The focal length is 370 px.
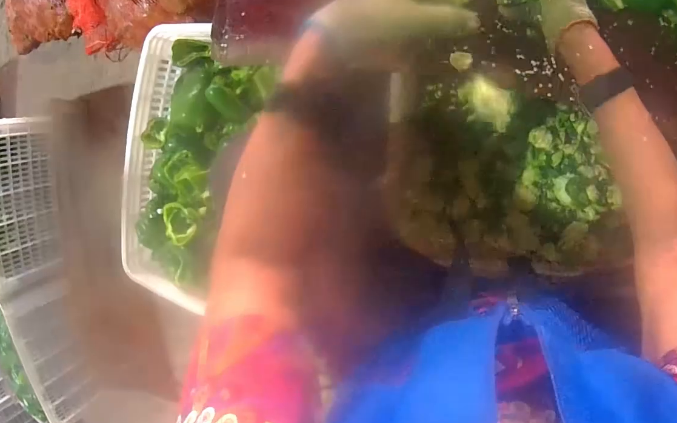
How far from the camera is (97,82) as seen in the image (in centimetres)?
92.7

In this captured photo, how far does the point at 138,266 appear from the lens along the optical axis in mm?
709

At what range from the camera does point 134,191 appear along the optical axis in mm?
667

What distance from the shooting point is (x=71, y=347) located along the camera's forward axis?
0.924 meters

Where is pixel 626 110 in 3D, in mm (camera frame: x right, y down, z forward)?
(252, -93, 247)

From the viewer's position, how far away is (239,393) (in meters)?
0.200

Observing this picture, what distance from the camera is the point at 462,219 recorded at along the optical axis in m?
0.564

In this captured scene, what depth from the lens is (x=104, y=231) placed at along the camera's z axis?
1.084 m

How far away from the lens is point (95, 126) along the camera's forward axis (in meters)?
0.969

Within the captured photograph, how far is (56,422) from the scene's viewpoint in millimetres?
746
